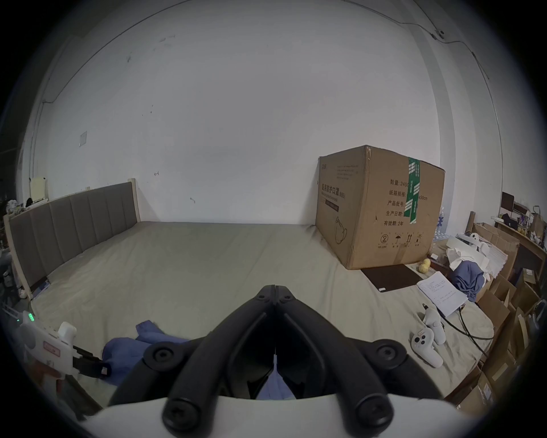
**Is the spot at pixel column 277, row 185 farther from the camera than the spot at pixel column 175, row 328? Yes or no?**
yes

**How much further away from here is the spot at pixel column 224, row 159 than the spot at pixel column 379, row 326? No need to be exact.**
0.74 metres

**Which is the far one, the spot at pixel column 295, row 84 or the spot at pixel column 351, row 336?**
the spot at pixel column 295, row 84

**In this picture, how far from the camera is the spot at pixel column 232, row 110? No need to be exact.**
0.95 metres

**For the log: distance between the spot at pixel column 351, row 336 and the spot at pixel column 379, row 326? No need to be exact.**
0.10 metres

